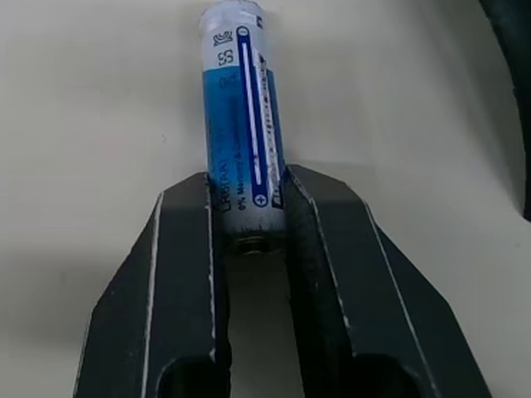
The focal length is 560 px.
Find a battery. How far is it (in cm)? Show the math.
Pixel: (241, 96)
Edges: (207, 127), (278, 123)
Span in pixels = √((278 - 207)² + (127 - 123)²) = 71 px
Actual span ≈ 1.3 cm
Distance = focal length × actual span / span in pixels = 560 × 1.3 / 71 = 10.3 cm
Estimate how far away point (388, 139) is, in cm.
10.9
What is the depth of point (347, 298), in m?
0.063
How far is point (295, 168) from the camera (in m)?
0.093
